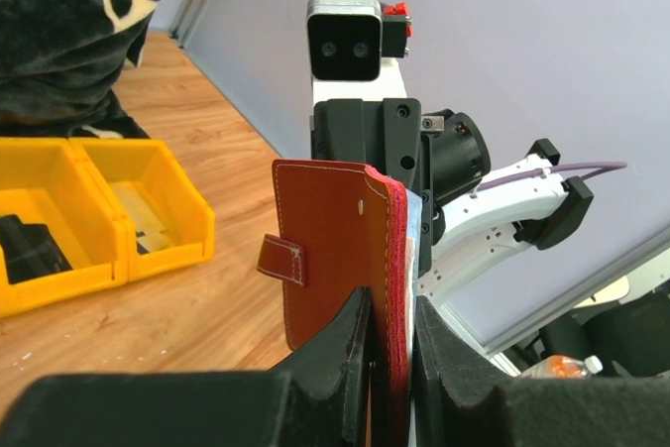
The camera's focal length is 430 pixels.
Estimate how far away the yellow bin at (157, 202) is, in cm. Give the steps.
Physical size ≈ 18.4 cm
Edge pixels: (125, 140), (180, 267)
Apparent size = √((180 − 125)² + (267 − 140)²) = 138 px
Distance = focal length × physical size ÷ apparent size = 430 × 18.4 ÷ 138 = 57.3 cm
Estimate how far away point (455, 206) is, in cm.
41.1
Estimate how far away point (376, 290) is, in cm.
12.2
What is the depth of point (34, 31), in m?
0.436
